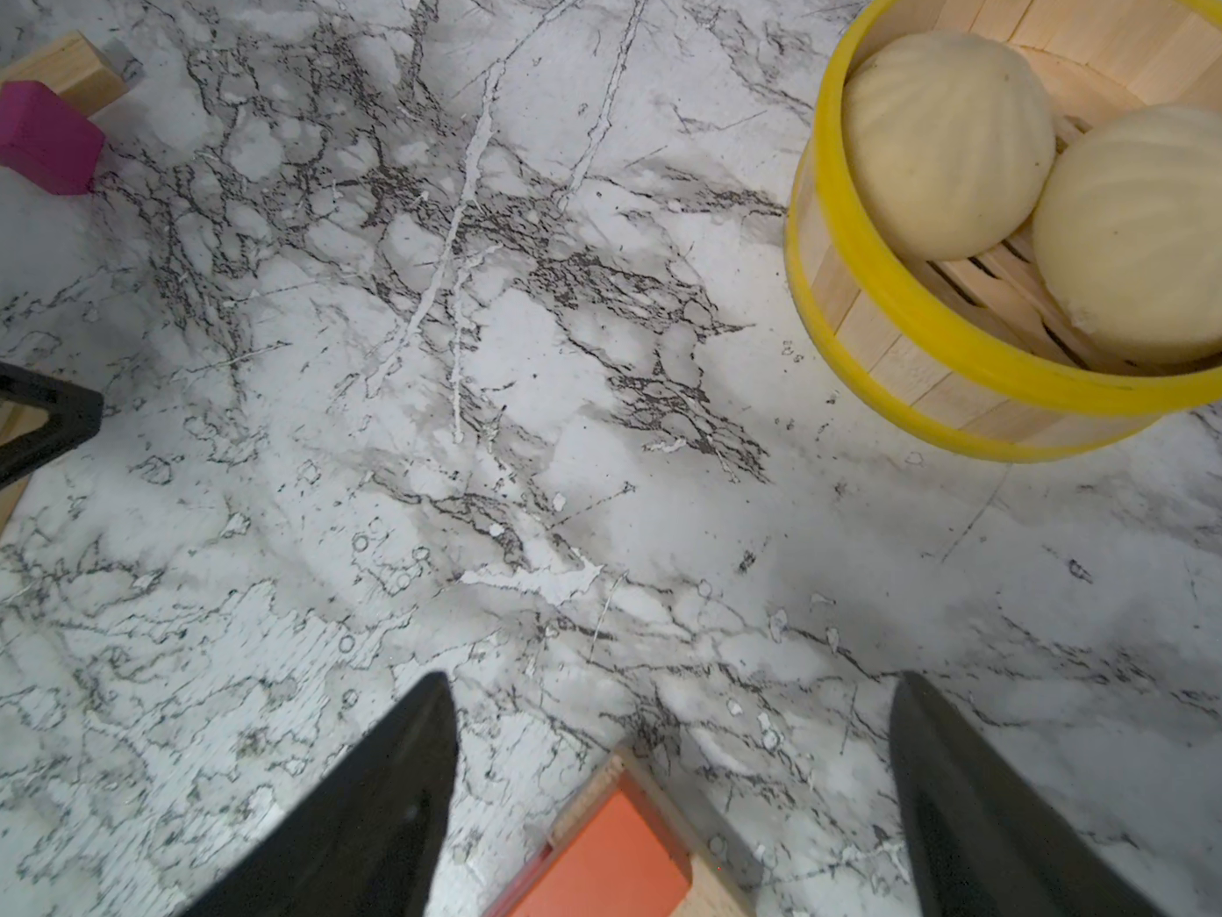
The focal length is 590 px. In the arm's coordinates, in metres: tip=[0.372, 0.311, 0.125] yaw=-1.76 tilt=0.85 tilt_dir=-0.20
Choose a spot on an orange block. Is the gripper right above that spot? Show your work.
Orange block: pixel (617, 874)
Where the gripper would land: (671, 664)
Offset right in the image ≈ -0.015 m
Offset up in the image ≈ -0.046 m
Image right, in the arm's axes = (cos(yaw), sin(yaw)) = (cos(-1.76), sin(-1.76)) = (-0.188, -0.982)
Image up, in the arm's axes = (-sin(yaw), cos(yaw)) = (0.982, -0.188)
Move = offset right × image right + offset up × image up = -0.015 × (-0.188, -0.982) + (-0.046) × (0.982, -0.188) = (-0.042, 0.023) m
Goal = tip + move = (0.372, 0.311) + (-0.042, 0.023) = (0.330, 0.334) m
Distance to move = √((-0.042)² + 0.023²) = 0.048 m
Lined up (within 0.02 m)? 0.048 ≥ 0.02, so no
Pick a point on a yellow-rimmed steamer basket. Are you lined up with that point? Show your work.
Yellow-rimmed steamer basket: pixel (956, 347)
Where the gripper would land: (671, 664)
Offset right in the image ≈ 0.081 m
Offset up in the image ≈ 0.079 m
Image right, in the arm's axes = (cos(yaw), sin(yaw)) = (cos(-1.76), sin(-1.76)) = (-0.188, -0.982)
Image up, in the arm's axes = (-sin(yaw), cos(yaw)) = (0.982, -0.188)
Move = offset right × image right + offset up × image up = 0.081 × (-0.188, -0.982) + 0.079 × (0.982, -0.188) = (0.062, -0.094) m
Goal = tip + move = (0.372, 0.311) + (0.062, -0.094) = (0.434, 0.217) m
Distance to move = √(0.062² + (-0.094)²) = 0.113 m
Lined up (within 0.02 m)? 0.113 ≥ 0.02, so no
